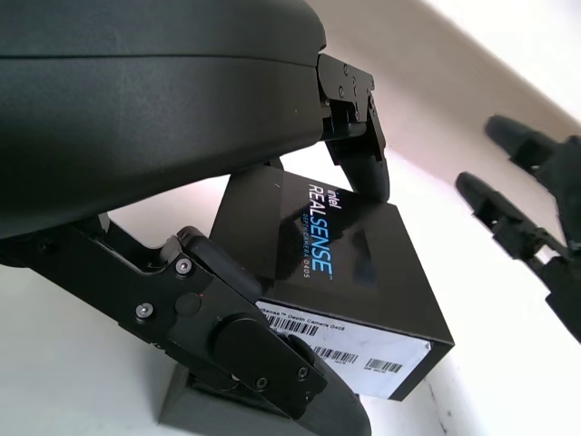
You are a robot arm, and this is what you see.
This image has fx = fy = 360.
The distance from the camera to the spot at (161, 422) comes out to 5.8 inches.
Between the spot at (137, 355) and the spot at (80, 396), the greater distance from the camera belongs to the spot at (137, 355).
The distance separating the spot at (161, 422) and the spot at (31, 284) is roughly 3.3 inches.
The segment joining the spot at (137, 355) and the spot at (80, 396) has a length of 1.1 inches.
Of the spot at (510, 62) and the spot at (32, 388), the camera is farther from the spot at (510, 62).
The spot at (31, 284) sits 6.3 inches from the camera.
